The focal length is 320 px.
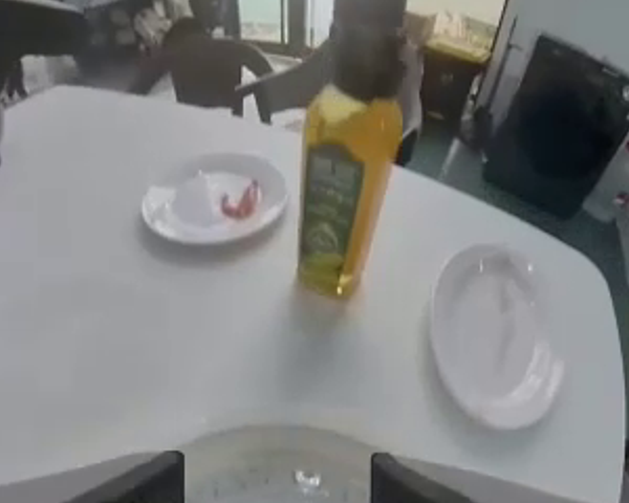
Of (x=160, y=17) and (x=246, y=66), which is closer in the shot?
(x=246, y=66)

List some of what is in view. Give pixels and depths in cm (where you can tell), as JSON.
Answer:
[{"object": "bare white plate", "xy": [495, 336]}, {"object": "small plate", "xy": [219, 206], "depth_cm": 38.3}]

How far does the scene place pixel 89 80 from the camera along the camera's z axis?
363.5 cm

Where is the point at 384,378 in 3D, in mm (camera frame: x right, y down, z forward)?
(66, 113, 273)

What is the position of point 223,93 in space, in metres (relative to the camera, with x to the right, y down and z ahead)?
(-0.377, -0.696, 1.306)

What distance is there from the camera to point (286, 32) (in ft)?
11.328

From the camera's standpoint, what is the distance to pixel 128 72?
11.967 ft

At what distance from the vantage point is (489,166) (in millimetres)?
2063

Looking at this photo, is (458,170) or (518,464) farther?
(458,170)

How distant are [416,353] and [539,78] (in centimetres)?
196.3

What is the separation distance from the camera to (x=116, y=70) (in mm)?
3787

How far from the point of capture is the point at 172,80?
1.255 meters

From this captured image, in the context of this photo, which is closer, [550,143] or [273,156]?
[273,156]

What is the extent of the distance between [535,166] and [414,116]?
4.659ft

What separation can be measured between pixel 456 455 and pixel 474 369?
86 mm

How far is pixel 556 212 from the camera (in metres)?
1.899

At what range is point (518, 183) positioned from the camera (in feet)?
6.389

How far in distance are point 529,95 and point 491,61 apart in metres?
0.976
